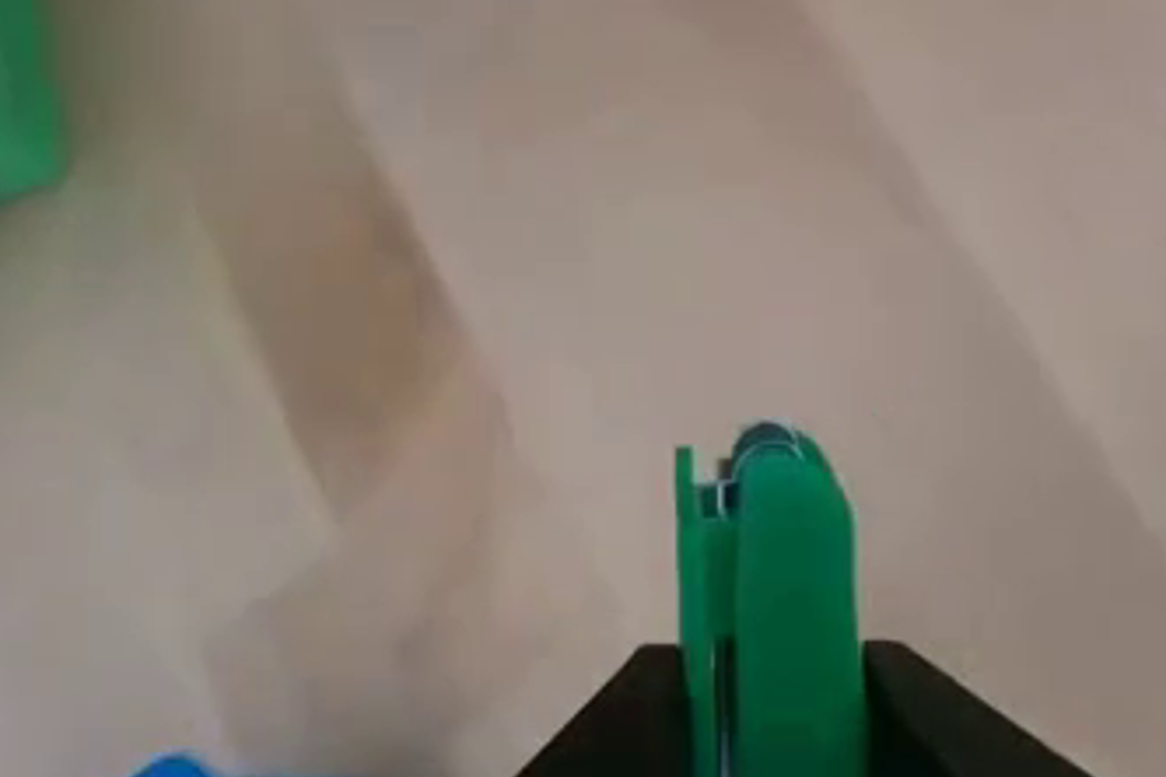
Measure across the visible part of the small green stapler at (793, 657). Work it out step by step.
Physical span: about 1.6 cm
Opposite edges: (683, 661), (862, 655)
Span in pixels = sqrt((862 - 683)^2 + (661 - 655)^2) = 179 px
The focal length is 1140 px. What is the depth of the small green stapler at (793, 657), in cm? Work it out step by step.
Depth = focal length * physical span / span in pixels = 1140 * 1.6 / 179 = 10.2 cm
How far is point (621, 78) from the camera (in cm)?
22.8
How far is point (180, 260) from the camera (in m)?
0.26
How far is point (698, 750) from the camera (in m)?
0.09
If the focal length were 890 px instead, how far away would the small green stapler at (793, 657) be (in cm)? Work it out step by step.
Depth = focal length * physical span / span in pixels = 890 * 1.6 / 179 = 8.0 cm
